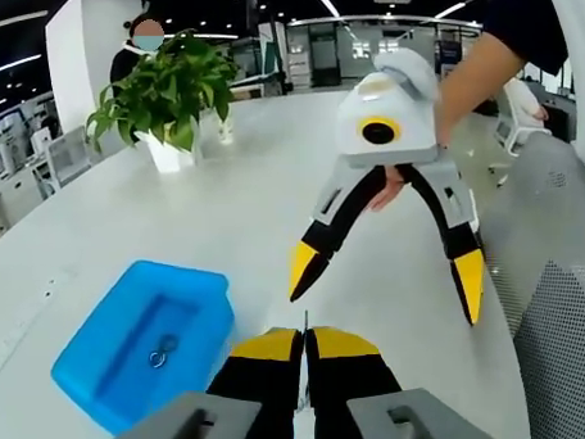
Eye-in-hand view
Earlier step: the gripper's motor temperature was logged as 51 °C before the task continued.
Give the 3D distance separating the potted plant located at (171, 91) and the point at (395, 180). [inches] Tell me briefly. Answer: Around 17.5 inches, point to point.
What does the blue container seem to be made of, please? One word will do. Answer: Plastic
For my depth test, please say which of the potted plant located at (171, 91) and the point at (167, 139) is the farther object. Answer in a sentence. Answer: I think the point at (167, 139).
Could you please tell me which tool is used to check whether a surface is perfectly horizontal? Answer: A spirit level
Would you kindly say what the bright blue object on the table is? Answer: It is a shallow, open tray or box.
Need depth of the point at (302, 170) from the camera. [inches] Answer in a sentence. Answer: The camera is 21.1 inches from the point at (302, 170).
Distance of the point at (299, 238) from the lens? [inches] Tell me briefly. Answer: About 13.8 inches from the camera.
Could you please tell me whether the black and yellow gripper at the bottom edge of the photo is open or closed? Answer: Closed, or very nearly so
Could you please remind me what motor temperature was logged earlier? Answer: The motor temperature was logged as 51 °C.
